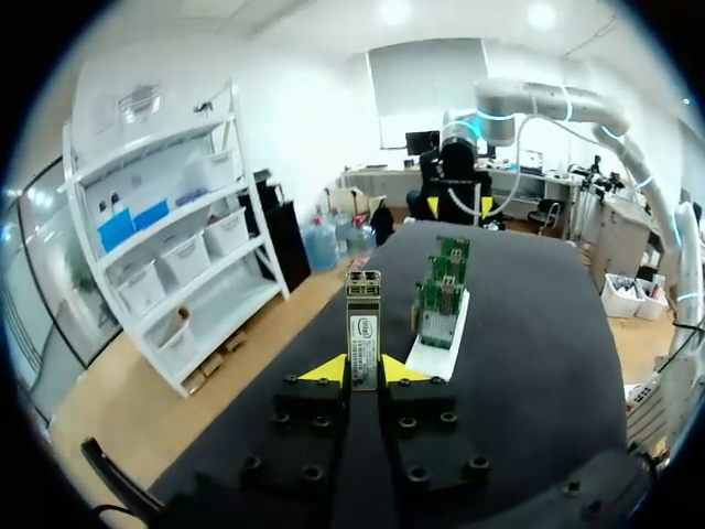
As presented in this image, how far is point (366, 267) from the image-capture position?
65.1 cm

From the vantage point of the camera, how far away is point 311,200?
2.531m

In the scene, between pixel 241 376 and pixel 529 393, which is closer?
pixel 529 393

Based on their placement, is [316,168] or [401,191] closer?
[316,168]

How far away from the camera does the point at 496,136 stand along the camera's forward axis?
422 millimetres

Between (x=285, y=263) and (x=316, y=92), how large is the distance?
212.8 cm

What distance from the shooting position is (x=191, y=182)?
1.192 metres

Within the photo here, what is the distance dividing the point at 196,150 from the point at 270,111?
884 mm

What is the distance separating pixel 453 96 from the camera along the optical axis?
2.204 m

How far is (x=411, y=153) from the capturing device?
2.571 m

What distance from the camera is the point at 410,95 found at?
2.465 meters

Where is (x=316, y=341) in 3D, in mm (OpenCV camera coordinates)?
(-91, 140, 431)

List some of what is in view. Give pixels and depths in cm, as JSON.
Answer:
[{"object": "optical module", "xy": [362, 322], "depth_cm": 10.1}]

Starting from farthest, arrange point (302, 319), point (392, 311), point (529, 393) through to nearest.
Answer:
point (302, 319) → point (392, 311) → point (529, 393)

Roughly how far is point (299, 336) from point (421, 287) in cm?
27.4

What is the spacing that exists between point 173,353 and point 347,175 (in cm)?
287.5

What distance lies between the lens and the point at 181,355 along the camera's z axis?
3.408 feet

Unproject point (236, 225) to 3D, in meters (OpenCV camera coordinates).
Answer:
(-0.829, -0.288, 1.335)
